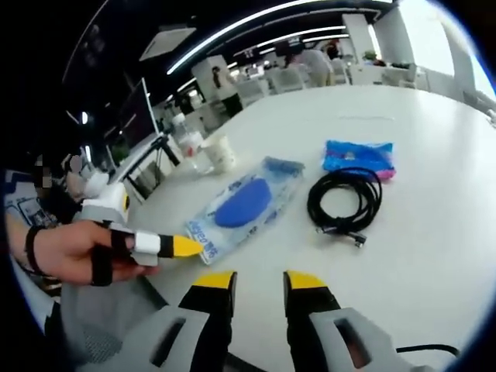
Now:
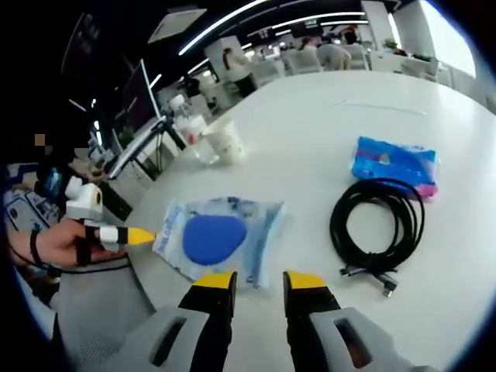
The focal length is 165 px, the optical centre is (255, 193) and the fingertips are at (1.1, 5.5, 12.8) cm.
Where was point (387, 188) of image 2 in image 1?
[353, 176]
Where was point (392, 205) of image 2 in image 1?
[356, 187]
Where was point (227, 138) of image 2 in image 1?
[222, 150]
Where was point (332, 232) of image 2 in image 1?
[309, 210]
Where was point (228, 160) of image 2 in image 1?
[222, 169]
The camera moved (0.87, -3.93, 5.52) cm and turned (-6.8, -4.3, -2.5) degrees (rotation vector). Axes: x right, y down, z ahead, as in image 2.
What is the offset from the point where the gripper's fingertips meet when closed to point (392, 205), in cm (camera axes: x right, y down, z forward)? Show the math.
Match in image 1: (356, 187)
Lens distortion: too large to triangulate
Estimated depth ≈ 13.6 cm
Right of the camera ≈ 15.3 cm
Down from the camera ≈ 1.4 cm
From the fingertips = (right, down, depth) - fingertips = (15.3, 1.4, 13.6) - (1.1, 5.5, 12.8) = (14.2, -4.1, 0.8) cm
Between the fingers? no
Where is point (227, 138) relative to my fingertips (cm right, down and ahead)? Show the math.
Match in image 1: (222, 150)
Lens distortion: too large to triangulate
Estimated depth ≈ 28.9 cm
Right of the camera ≈ -5.1 cm
Down from the camera ≈ -10.1 cm
From the fingertips = (right, down, depth) - fingertips = (-5.1, -10.1, 28.9) - (1.1, 5.5, 12.8) = (-6.2, -15.6, 16.1) cm
Between the fingers? no
